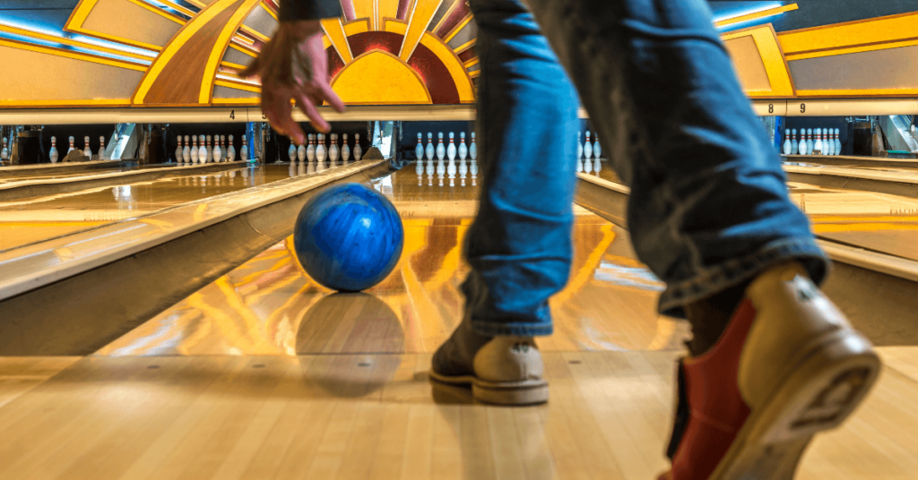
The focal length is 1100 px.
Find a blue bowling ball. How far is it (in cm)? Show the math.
Location: (348, 236)
Edges: (294, 244), (404, 230)
Size in pixels = √((404 − 294)² + (244 − 230)²) = 111 px
Physical size ≈ 22.9 cm
Distance = focal length × physical size / size in pixels = 1100 × 22.9 / 111 = 226.9 cm
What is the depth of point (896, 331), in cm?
187.9
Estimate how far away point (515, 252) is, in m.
1.347
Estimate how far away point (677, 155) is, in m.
0.982
